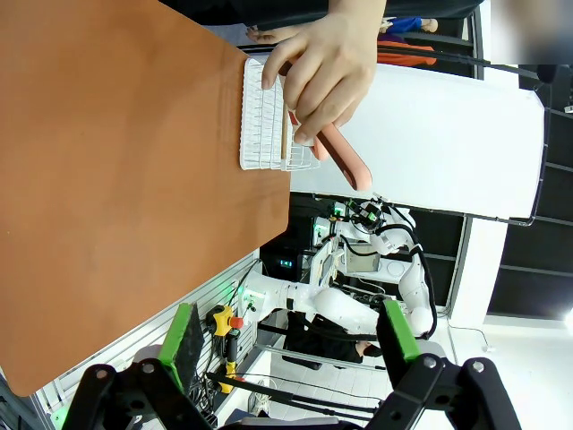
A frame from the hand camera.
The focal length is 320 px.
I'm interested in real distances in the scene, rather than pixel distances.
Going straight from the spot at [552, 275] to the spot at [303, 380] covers 3.93 m.
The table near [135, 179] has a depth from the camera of 0.50 m.
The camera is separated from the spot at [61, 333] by 0.37 m.
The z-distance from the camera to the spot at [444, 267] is 4.20 m.
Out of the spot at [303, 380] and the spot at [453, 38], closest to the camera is the spot at [303, 380].
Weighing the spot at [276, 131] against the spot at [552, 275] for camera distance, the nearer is the spot at [276, 131].
